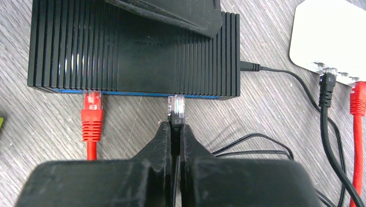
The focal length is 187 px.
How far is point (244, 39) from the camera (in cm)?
17.5
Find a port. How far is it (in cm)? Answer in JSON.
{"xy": [176, 96], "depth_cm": 13.1}
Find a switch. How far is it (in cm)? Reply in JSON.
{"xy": [130, 47], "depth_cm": 12.1}
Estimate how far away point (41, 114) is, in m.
0.131
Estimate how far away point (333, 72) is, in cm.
17.2
